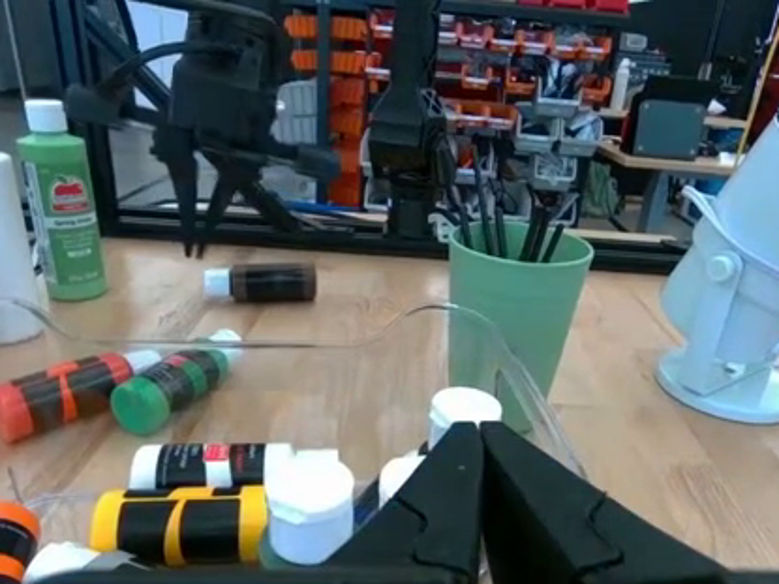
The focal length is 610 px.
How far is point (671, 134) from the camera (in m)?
1.943
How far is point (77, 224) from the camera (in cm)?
50.5
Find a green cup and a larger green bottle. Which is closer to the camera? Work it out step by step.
Green cup: pixel (522, 293), depth ≈ 33.5 cm
Larger green bottle: pixel (51, 151), depth ≈ 47.5 cm
Compare the depths: 33.5 < 47.5
Closer: green cup
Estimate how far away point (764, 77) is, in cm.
327.1
